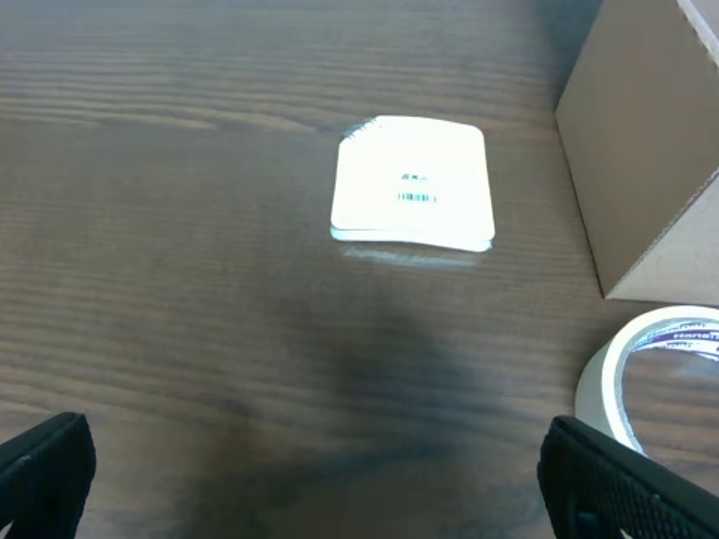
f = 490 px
Say right or left: where is the box @ column 679, row 75 relative to the gripper jaws in the photo?
Answer:
right
Quick one: in the image, is the box @ column 679, row 75 down or up from the white tape roll @ column 706, row 331?
Answer:
up
In this frame, does nudging the gripper right put more distance between it and the white tape roll @ column 706, row 331? Return a boolean.
Answer:
False
Would the fingertips stop short of the white tape roll @ column 706, row 331 with the gripper advancing 5.4cm? Return a boolean.
Answer:
True
